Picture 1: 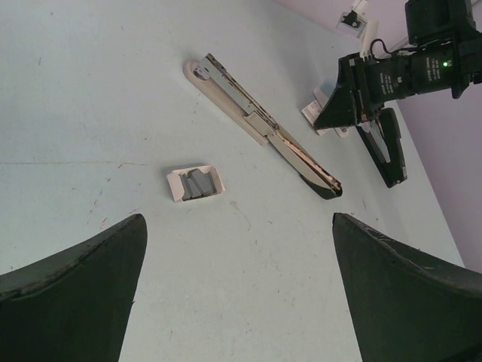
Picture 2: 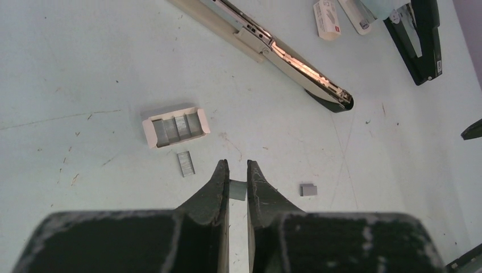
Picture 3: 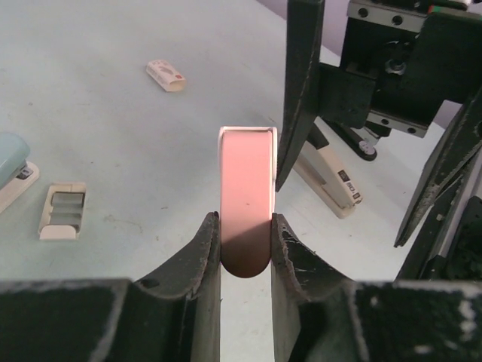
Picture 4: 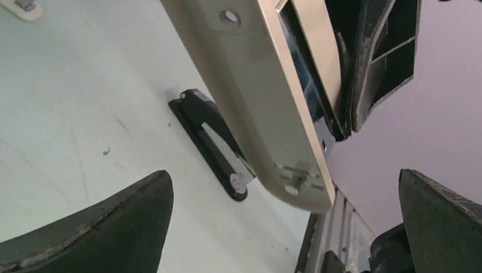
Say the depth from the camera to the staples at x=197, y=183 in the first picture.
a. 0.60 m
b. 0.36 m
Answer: b
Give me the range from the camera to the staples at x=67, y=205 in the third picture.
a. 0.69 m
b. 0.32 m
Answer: b
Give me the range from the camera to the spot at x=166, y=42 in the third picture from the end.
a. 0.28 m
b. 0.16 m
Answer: a
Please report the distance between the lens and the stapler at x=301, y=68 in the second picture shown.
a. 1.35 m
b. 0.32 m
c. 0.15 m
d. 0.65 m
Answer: b
